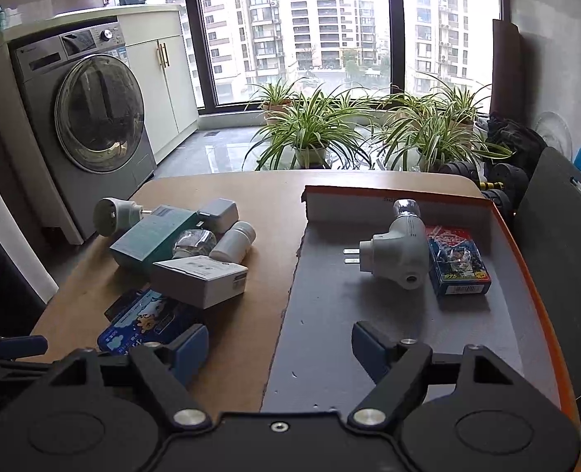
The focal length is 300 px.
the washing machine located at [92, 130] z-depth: 92.1 cm
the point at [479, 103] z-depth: 133.8 cm
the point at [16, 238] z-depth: 63.1 cm
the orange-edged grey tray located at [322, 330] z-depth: 24.5 cm
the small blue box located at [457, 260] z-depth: 26.6 cm
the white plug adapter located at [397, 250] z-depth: 25.0 cm
